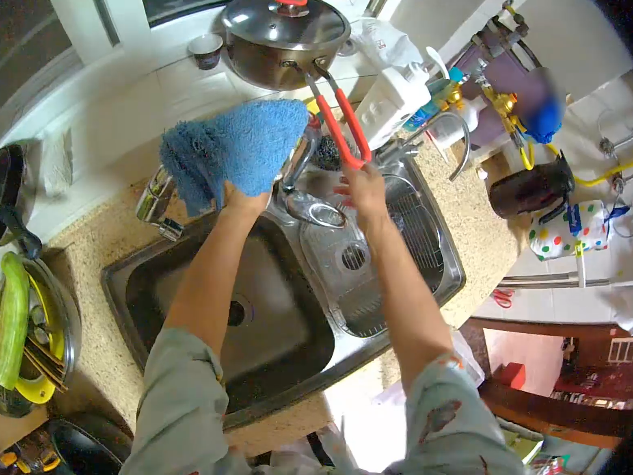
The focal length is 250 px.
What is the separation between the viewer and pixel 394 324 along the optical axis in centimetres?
32.3

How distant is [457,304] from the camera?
539 mm

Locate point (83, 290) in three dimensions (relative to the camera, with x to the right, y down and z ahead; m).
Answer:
(-0.463, 0.107, 0.331)

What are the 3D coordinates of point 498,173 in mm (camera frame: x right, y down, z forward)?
(591, -204, 633)

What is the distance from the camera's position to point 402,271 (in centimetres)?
32.7

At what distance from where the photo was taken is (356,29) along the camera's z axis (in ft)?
1.276

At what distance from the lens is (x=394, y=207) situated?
62.7 cm

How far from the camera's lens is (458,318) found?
1.771 ft

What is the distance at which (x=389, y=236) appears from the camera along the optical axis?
0.340 m

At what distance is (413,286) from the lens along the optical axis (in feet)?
1.047

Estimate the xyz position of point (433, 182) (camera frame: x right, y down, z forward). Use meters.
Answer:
(0.299, -0.138, 0.578)

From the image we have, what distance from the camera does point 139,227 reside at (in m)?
0.376
